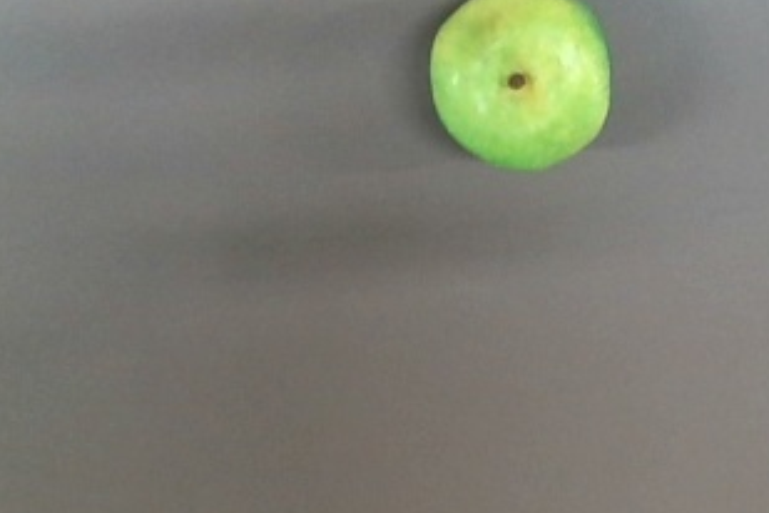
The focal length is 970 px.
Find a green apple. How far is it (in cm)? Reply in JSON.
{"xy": [521, 61], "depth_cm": 39.0}
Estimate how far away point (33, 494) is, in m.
0.537
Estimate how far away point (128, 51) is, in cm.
45.9
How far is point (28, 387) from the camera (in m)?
0.517
